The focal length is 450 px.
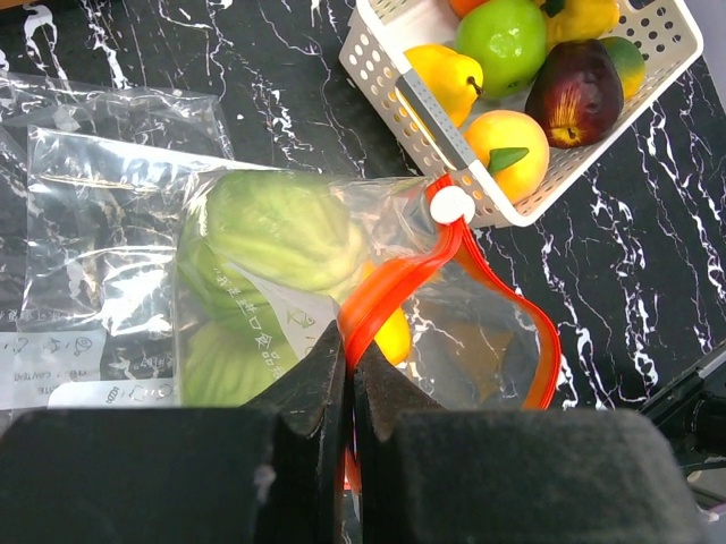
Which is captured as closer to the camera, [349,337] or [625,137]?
[349,337]

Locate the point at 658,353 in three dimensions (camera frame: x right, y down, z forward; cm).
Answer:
(33.1, 8.5, 47.9)

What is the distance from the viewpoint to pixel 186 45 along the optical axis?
34.2 centimetres

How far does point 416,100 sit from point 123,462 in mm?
317

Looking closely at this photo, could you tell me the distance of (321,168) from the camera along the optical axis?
37.0 centimetres

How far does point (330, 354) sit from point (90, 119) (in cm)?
30.4

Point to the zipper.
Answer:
(397, 278)

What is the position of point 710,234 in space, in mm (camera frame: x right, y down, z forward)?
(421, -49, 520)

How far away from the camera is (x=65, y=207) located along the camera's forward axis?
30.4cm

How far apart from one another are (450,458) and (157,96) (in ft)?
1.21

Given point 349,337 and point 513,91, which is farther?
point 513,91

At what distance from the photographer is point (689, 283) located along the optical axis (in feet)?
1.65

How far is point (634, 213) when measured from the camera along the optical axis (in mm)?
482

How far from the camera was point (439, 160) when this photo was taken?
1.162ft

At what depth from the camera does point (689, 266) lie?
1.654 ft

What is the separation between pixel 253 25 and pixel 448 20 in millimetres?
183

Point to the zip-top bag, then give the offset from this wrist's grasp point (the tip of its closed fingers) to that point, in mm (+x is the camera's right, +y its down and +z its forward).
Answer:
[477, 340], offset (113, 41, 257)

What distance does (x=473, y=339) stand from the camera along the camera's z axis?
0.41m
